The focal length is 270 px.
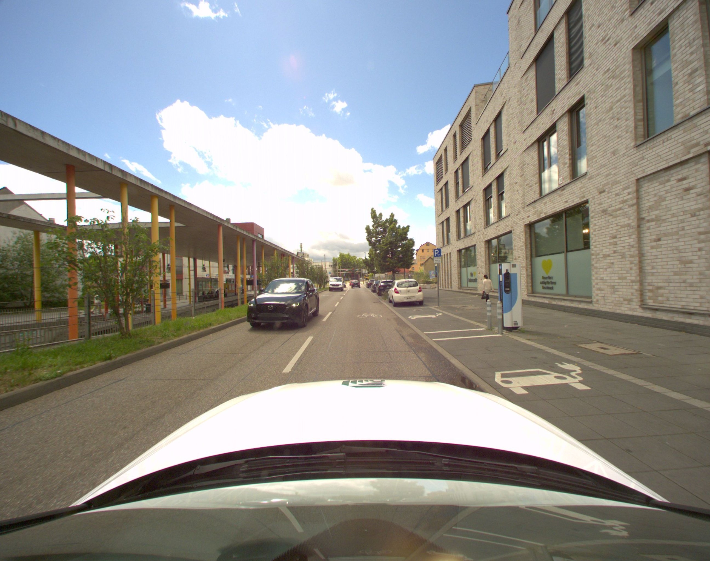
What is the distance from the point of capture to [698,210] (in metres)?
5.59

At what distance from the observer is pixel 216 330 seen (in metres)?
8.12

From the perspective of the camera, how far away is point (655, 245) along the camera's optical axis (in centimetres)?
649

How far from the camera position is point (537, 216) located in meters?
11.4

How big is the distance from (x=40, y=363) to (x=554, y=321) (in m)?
11.5

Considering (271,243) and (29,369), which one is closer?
(29,369)

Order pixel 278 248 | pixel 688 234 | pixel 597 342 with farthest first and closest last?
pixel 278 248 → pixel 688 234 → pixel 597 342

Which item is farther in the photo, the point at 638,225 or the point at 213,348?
the point at 638,225

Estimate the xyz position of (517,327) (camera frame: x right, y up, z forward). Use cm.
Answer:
(419, -127, 706)

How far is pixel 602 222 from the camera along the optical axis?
7997mm

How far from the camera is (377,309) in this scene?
13.8 metres

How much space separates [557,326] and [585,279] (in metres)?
3.16

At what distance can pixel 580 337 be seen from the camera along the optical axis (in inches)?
235

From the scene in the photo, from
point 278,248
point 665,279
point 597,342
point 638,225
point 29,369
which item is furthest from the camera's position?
point 278,248

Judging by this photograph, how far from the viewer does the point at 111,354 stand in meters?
4.81

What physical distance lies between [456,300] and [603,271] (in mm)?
8652

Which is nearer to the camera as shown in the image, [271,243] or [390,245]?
[390,245]

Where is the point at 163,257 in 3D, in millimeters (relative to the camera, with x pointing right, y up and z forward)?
(-22422, 2388, 30314)

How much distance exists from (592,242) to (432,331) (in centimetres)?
593

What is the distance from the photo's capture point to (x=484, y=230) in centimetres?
1752

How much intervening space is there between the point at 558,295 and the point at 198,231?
2279cm

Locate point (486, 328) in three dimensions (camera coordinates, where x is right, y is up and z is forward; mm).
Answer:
(3585, -1377, 7519)

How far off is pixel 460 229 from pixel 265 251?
21.7 m
